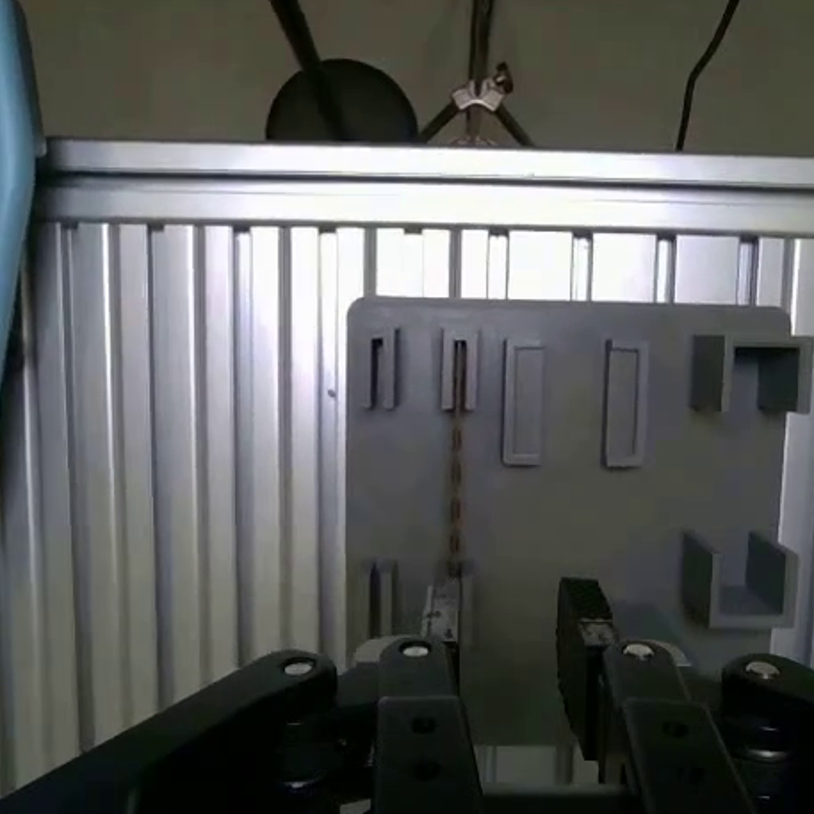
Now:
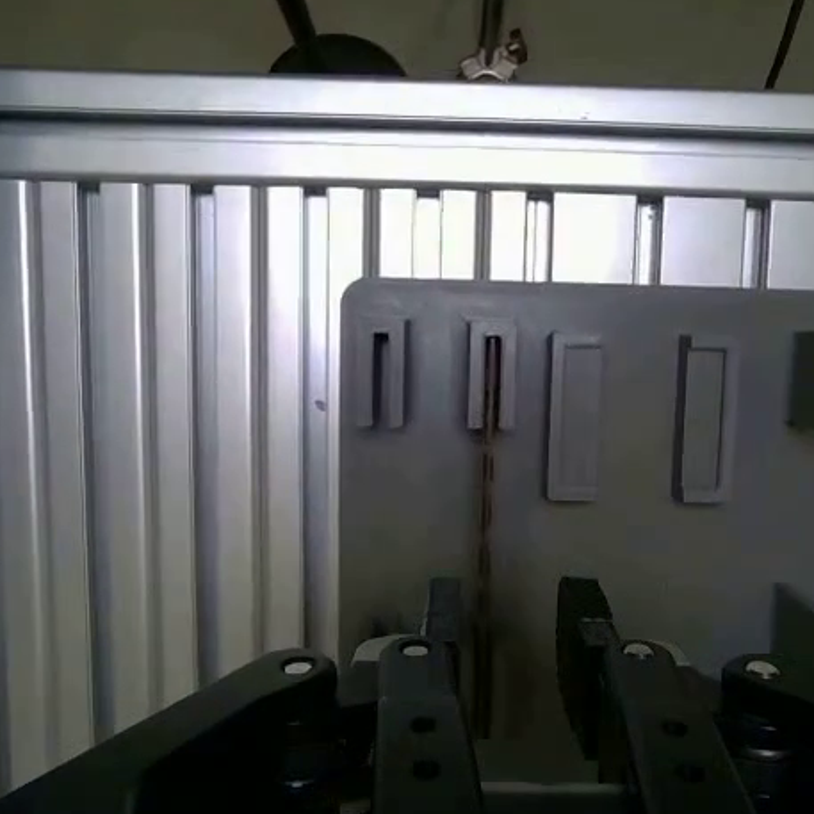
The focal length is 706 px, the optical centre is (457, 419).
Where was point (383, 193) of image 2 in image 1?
[379, 231]
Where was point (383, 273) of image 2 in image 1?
[379, 292]
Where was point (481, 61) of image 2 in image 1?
[471, 91]
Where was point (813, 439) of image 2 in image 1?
[710, 418]
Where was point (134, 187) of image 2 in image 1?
[189, 228]
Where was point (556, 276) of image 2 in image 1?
[511, 294]
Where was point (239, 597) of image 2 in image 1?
[269, 542]
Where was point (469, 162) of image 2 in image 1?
[444, 208]
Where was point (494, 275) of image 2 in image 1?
[464, 293]
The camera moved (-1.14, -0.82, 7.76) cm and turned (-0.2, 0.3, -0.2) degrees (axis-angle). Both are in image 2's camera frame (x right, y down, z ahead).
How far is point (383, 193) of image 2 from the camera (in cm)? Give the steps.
In image 1: (379, 231)
Lens distortion: small
Without the rotation = (379, 231) rotated by (0.2, -0.3, 0.2) degrees = (376, 228)
Parallax in y = 228 - 193 = 35 px
Pixels from centre = 228 - 419 = -191 px
Depth = (focal length · move down - pixels from centre · move ahead) / parallax = (706 · (-0.82) - (-191) · 7.76) / 35 = (-578.92 - (-1482.16)) / 35 = 903.24 / 35 = 25.8 cm
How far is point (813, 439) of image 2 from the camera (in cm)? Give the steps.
In image 1: (710, 418)
Lens distortion: small
Without the rotation = (710, 418) rotated by (0.2, -0.3, 0.2) degrees = (706, 416)
Parallax in x = 706 - 813 = -107 px
Pixels from centre = 706 - 457 = 249 px
Depth = (focal length · move right - pixels from centre · move ahead) / parallax = (706 · (-1.14) - 249 · 7.76) / (-107) = (-804.84 - 1932.24) / (-107) = -2737.08 / (-107) = 25.6 cm
